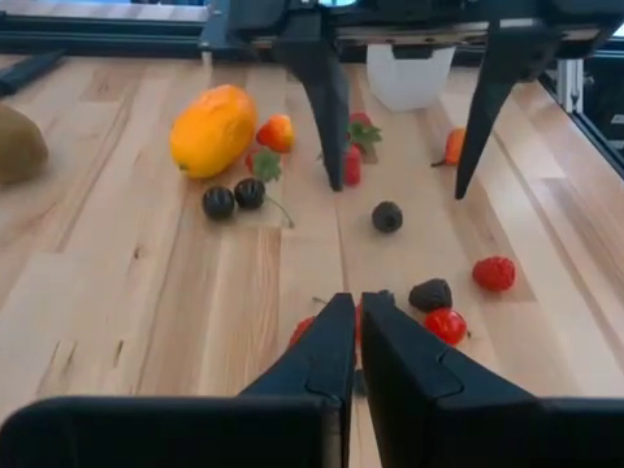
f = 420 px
- Is the point at 225,310 set back farther from the camera than the point at 238,138? (Y/N)
- N.
- Say which is more distant from the camera: the point at 242,274 or the point at 116,381.
- The point at 242,274.
- How far is the point at 104,385 from where the picture was taken?
- Roughly 23.4 cm.
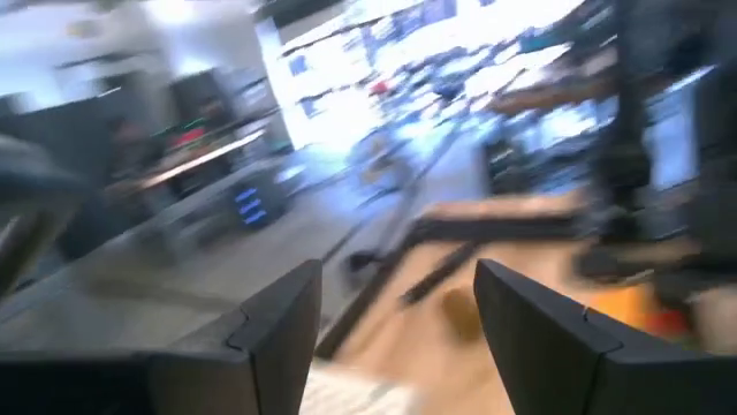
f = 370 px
- Is the point at 324,250 set back farther from the camera than the point at 337,127? (Y/N)
- N.
- Say which is more distant from the camera: the point at 407,119 or the point at 357,330.
- The point at 407,119.
- How far is the point at 167,310 from where the picture was taken?
- Roughly 276.2 cm.
